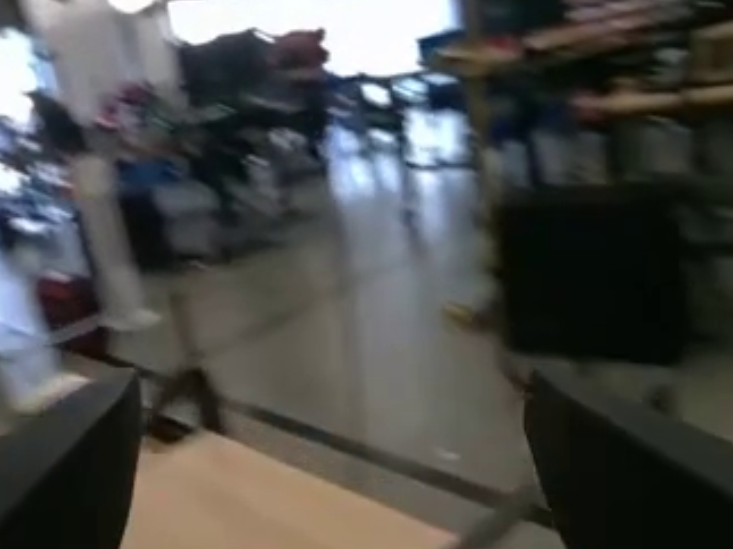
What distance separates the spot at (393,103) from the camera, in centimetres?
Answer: 500.9 cm.
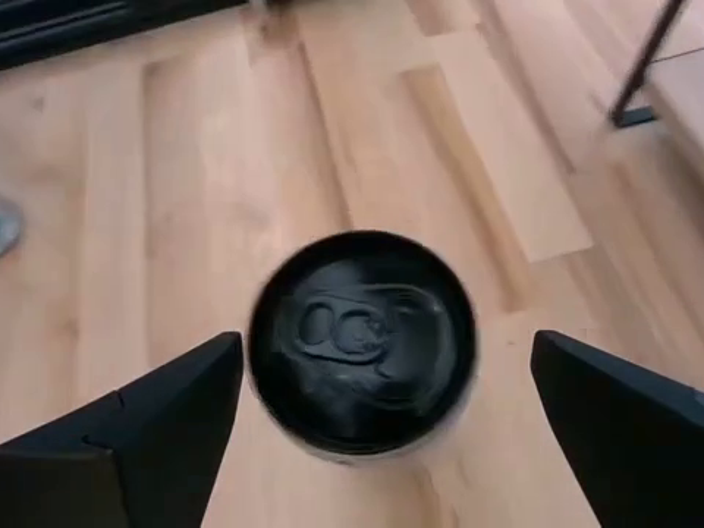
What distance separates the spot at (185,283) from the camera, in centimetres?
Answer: 30.3 cm.
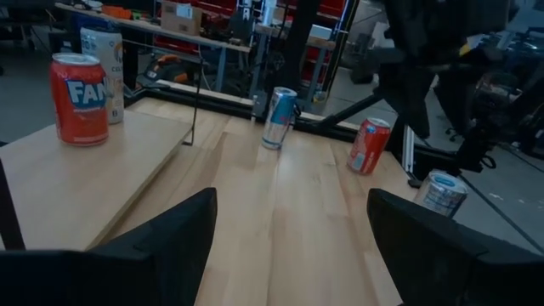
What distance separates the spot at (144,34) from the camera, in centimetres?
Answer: 326.5 cm.
